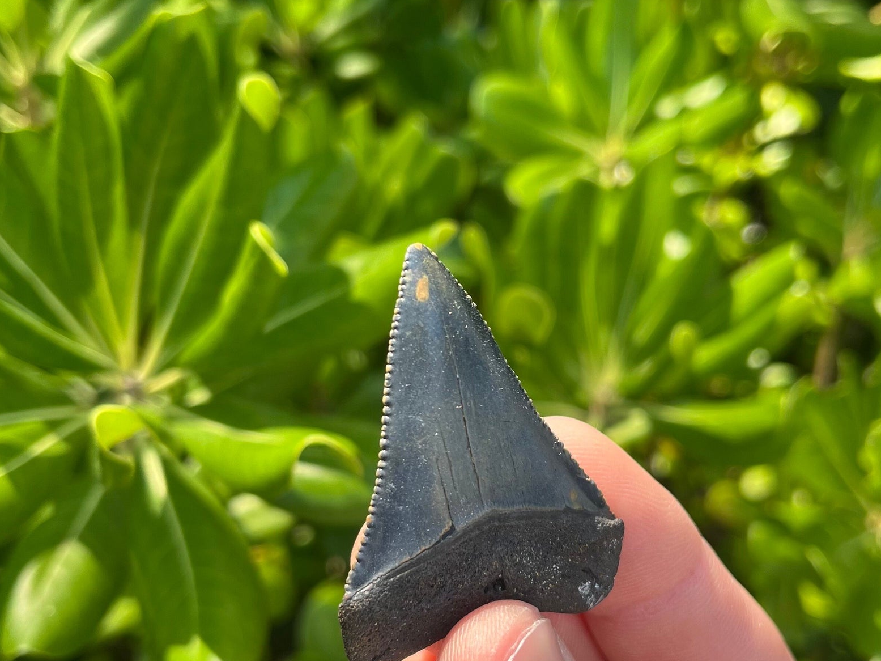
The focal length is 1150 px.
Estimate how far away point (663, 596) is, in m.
0.233
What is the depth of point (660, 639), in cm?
23.6
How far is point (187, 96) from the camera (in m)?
0.218
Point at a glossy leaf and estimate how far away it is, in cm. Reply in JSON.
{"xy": [192, 566], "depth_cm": 21.3}
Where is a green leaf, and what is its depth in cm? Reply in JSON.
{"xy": [165, 138], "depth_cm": 22.1}
